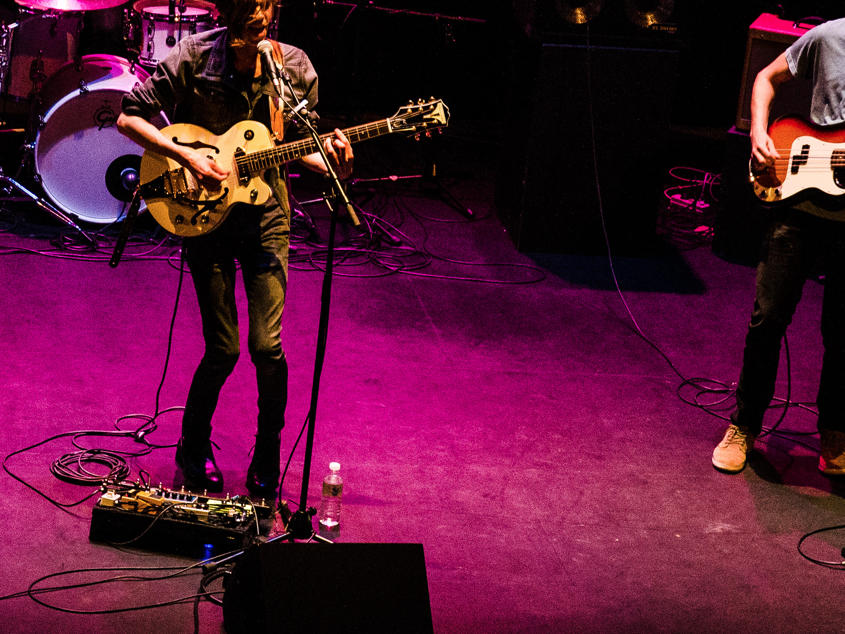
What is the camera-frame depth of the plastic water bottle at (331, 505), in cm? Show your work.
Edge pixels: (338, 461), (325, 537)
Physical size across the view ≈ 24.1 cm
Size in pixels = sqrt((338 - 325)^2 + (537 - 461)^2) = 77 px
Focal length ≈ 1740 px
Distance = focal length * physical size / size in pixels = 1740 * 24.1 / 77 = 544.6 cm
